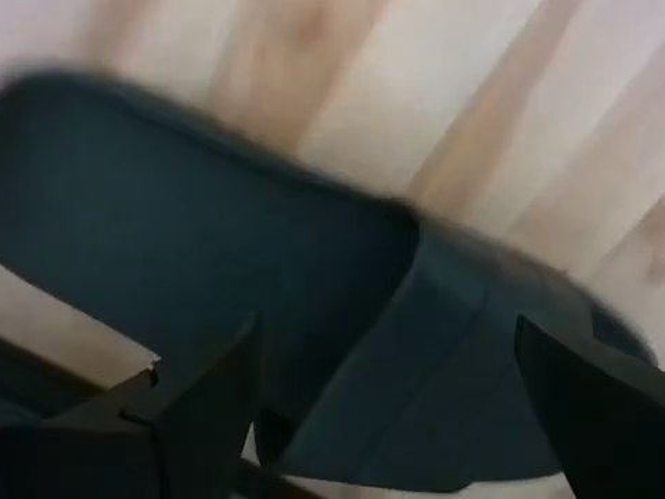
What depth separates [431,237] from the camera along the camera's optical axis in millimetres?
127

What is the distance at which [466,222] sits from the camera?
0.595ft

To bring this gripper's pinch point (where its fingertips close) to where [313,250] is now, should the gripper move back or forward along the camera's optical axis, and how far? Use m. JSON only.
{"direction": "forward", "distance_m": 0.048}

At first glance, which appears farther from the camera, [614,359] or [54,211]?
[54,211]

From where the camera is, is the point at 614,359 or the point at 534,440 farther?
the point at 534,440

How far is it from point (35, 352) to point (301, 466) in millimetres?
138

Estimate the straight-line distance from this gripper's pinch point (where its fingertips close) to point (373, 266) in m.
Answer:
0.050

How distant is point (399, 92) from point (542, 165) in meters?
0.064

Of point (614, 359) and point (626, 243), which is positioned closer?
point (614, 359)

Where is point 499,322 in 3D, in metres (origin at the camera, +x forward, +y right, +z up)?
(0.136, 0.052, -0.022)

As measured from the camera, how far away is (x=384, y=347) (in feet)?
0.424

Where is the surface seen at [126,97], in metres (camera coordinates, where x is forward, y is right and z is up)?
(0.144, -0.065, 0.048)

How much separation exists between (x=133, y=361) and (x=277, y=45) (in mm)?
148

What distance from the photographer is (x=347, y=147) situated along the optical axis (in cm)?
17.2

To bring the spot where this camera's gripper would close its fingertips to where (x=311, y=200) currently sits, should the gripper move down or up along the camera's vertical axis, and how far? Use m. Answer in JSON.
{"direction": "up", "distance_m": 0.037}

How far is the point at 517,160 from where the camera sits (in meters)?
0.173

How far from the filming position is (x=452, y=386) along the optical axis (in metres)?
0.141

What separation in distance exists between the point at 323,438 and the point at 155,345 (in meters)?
0.074

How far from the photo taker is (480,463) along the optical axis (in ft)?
0.527

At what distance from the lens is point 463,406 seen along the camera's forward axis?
146 millimetres

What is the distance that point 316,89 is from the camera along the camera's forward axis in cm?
16.5

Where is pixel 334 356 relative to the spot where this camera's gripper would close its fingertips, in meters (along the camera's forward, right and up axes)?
(0.057, -0.014, -0.020)

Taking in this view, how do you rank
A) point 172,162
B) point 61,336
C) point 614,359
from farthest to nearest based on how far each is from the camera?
point 61,336, point 172,162, point 614,359

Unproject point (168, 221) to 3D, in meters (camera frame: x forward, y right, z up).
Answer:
(0.156, -0.056, 0.010)

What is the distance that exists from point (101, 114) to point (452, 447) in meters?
0.159

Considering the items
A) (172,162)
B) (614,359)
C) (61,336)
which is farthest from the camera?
(61,336)

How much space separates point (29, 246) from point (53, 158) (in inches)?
1.30
